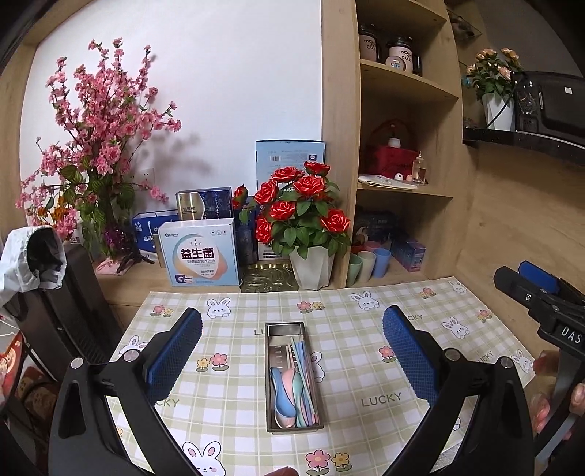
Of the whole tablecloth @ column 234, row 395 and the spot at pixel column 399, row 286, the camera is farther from the spot at pixel column 399, row 286.
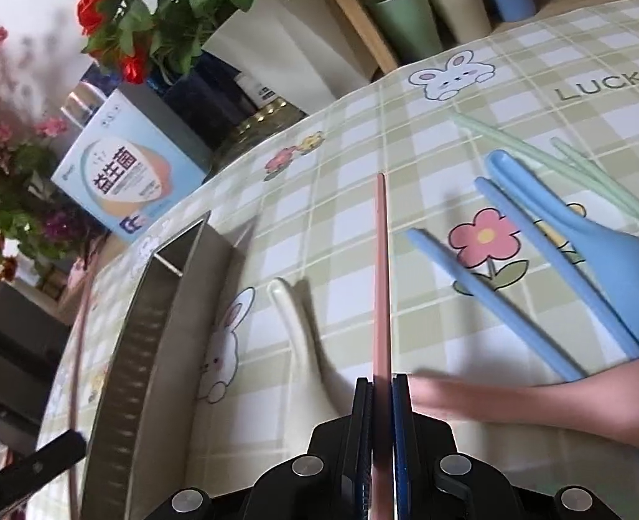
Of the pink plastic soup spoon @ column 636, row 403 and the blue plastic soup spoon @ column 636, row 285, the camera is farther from the blue plastic soup spoon.
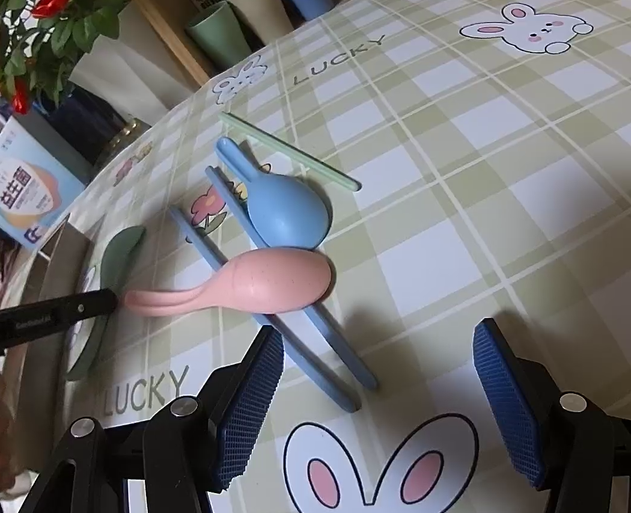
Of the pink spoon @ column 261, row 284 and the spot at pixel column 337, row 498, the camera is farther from the pink spoon @ column 261, row 284.
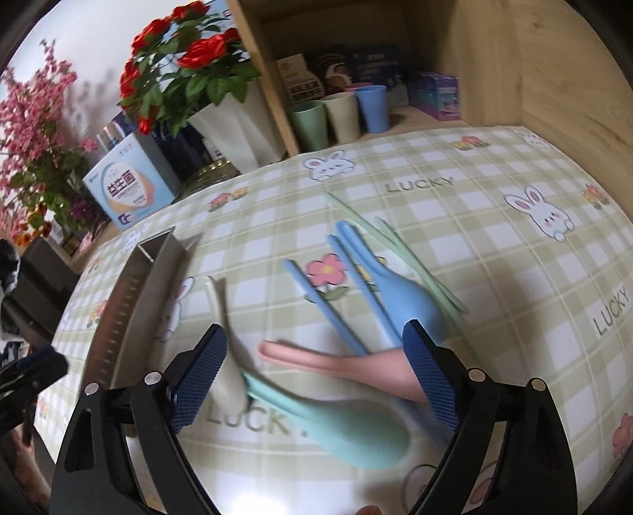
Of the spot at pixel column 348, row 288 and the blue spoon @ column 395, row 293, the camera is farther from the spot at pixel column 348, row 288.
